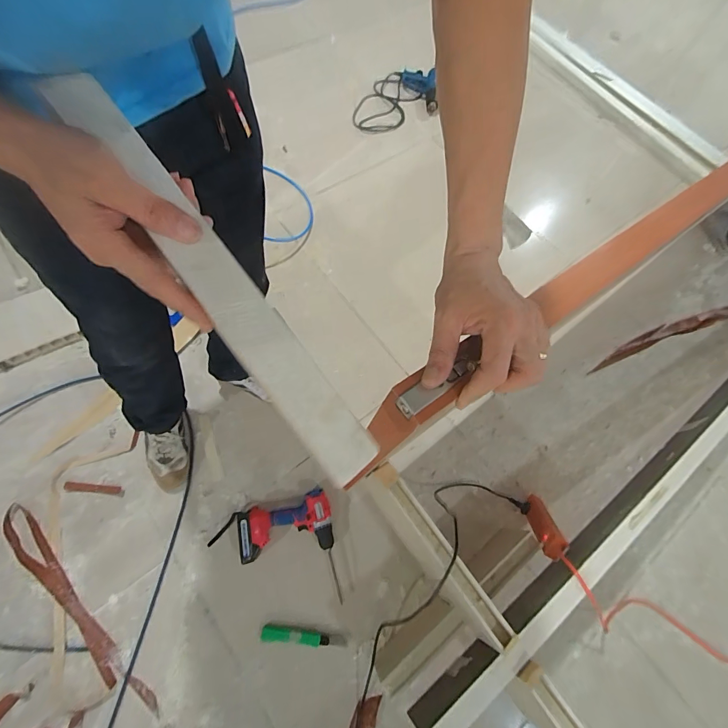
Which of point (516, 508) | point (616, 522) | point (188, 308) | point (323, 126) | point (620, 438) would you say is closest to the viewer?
point (188, 308)

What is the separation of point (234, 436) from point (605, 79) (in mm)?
2585

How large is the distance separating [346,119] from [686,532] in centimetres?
197.9

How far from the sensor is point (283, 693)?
34.23 inches

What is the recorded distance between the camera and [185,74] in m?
0.421

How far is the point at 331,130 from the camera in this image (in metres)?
1.635

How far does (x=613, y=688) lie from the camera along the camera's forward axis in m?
0.907

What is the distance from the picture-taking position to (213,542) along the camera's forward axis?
3.131 ft

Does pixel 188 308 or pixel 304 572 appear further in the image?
pixel 304 572

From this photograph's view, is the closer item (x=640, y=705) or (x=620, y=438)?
(x=640, y=705)

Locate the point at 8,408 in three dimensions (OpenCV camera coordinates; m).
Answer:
(-1.008, 0.125, 1.050)

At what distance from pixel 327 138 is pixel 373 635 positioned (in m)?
1.804

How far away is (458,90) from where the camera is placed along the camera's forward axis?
0.307 m

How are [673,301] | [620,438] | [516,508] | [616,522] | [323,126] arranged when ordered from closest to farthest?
[616,522] → [516,508] → [620,438] → [673,301] → [323,126]

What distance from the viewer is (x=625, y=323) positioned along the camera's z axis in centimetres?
139.8

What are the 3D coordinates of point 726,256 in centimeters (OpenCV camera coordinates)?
(148.7, -44.2, 151.8)

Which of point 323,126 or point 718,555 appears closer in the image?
point 718,555

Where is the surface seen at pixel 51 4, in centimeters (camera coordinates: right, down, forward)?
(-16.6, -19.1, 19.7)

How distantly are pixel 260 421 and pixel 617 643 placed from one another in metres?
1.124

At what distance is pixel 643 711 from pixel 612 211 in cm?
175.4

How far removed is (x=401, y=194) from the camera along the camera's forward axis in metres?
1.610

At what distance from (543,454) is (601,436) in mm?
204

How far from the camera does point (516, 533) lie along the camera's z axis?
1003mm
